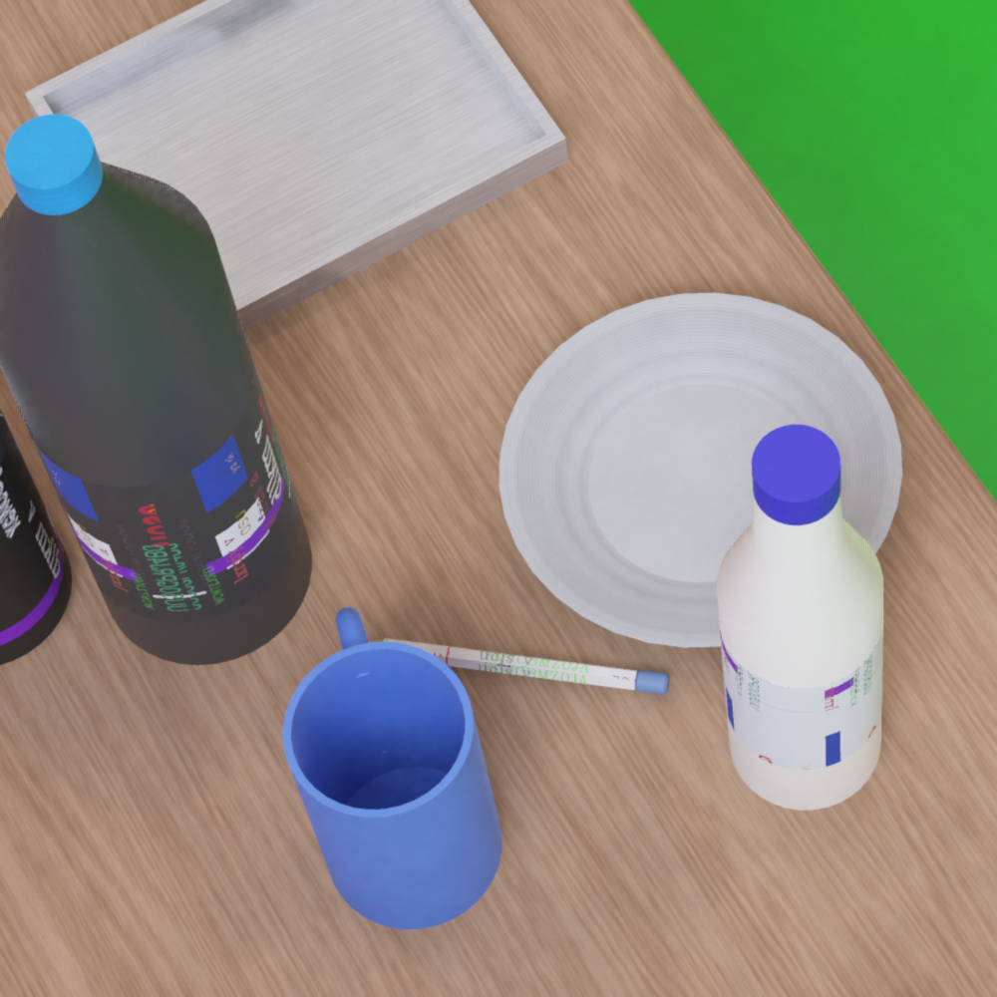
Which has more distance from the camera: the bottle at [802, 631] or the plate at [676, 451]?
the plate
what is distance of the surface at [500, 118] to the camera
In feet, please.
~4.9 feet
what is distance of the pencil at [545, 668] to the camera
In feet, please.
~4.4 feet
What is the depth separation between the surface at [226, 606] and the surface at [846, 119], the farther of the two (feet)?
~2.8 feet
